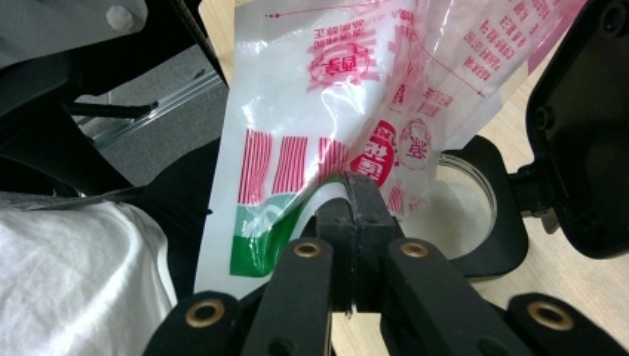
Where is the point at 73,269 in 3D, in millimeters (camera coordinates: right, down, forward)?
(-196, 74, 260)

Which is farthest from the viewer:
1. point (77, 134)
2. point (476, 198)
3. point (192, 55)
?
point (192, 55)

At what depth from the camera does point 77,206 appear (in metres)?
0.376

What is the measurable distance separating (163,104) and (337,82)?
1.435m

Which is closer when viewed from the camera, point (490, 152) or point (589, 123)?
point (589, 123)

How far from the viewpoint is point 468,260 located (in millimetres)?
139

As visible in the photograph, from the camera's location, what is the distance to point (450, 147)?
0.503 ft

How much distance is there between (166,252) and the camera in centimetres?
35.1

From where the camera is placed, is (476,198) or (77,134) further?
(77,134)

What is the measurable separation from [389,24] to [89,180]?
0.531 m

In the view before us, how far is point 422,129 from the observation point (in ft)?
0.482

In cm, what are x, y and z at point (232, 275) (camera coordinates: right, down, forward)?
(-2.8, 3.4, 11.3)

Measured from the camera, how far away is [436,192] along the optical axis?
16.0cm

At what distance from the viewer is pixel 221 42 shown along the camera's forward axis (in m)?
0.403

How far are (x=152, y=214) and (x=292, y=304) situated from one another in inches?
15.33

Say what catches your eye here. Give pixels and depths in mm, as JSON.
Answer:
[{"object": "small round jar", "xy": [454, 215], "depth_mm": 152}]

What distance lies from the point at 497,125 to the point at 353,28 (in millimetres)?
171

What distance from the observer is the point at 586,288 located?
0.618 ft
